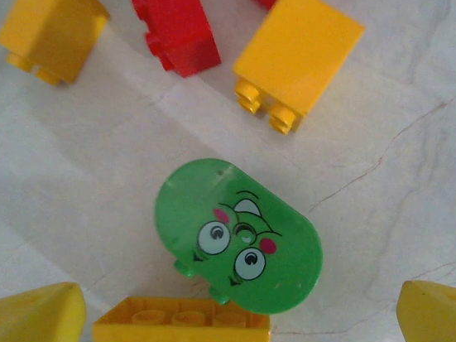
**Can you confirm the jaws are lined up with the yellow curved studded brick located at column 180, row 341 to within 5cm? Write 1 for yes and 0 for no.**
1

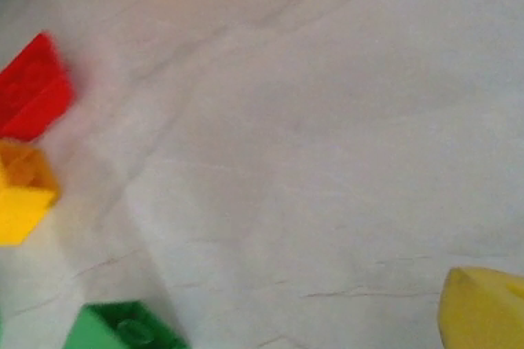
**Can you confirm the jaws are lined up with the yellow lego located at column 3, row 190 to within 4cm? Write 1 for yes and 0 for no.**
0

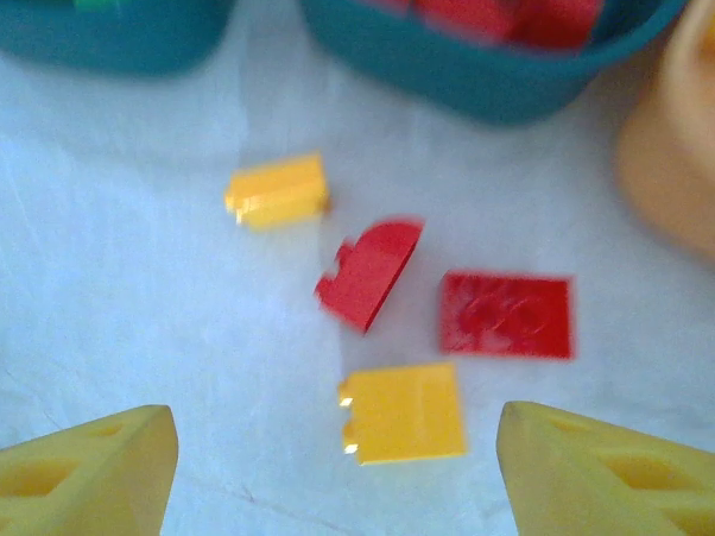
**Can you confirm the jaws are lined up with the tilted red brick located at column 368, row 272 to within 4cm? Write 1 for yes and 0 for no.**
1

